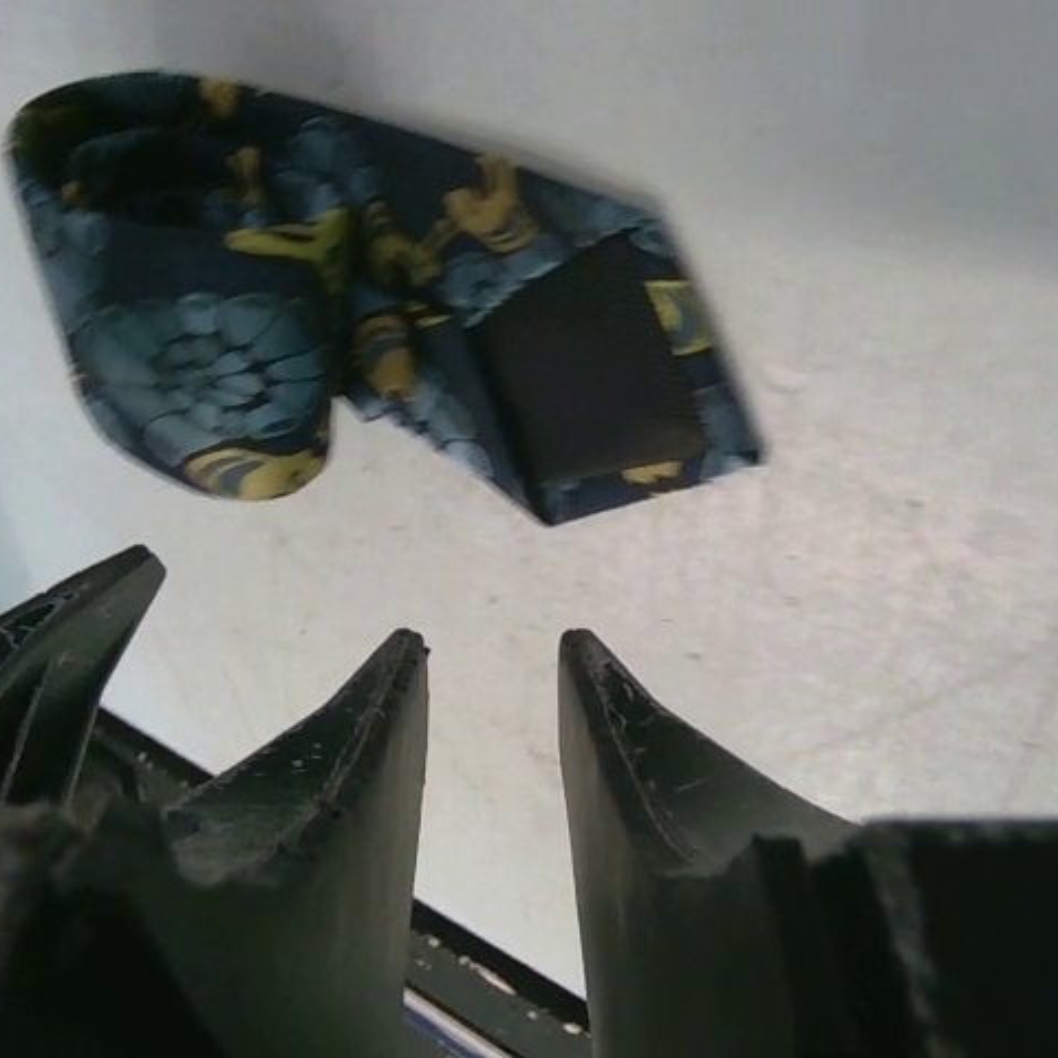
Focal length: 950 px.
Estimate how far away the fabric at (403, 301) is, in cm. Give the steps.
Real size ≈ 13.9 cm
Edge pixels: (46, 273), (711, 326)
Size in pixels = sqrt((711 - 46)^2 + (326 - 273)^2) = 667 px
Distance = focal length * real size / size in pixels = 950 * 13.9 / 667 = 19.8 cm
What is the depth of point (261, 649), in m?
0.352
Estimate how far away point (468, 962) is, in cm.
36.7
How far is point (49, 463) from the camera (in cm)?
37.9
